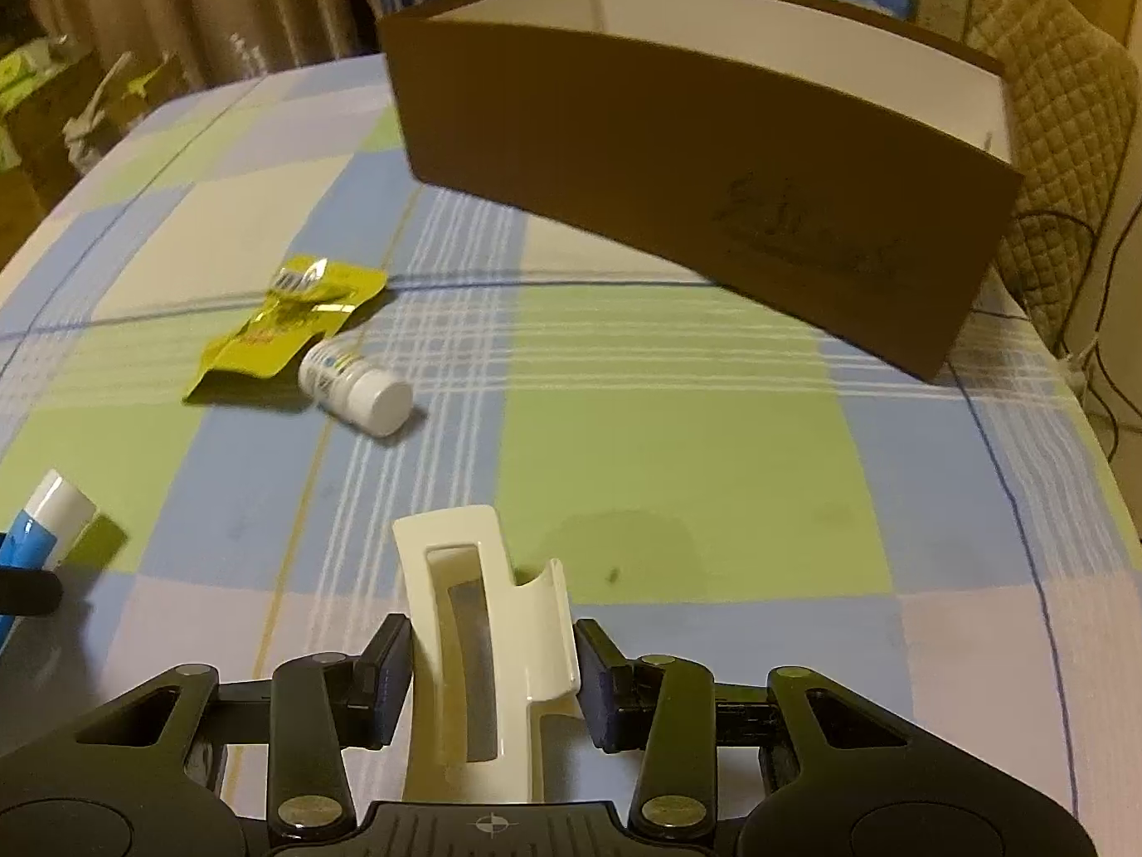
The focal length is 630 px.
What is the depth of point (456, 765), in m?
0.122
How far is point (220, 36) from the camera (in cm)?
126.0
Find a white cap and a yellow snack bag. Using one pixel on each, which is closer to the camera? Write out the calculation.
White cap: pixel (379, 401), depth ≈ 23.9 cm
Yellow snack bag: pixel (315, 297), depth ≈ 30.3 cm
Compare the depths: 23.9 < 30.3
Closer: white cap
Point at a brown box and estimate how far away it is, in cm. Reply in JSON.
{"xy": [808, 151], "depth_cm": 20.2}
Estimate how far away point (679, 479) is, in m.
0.227
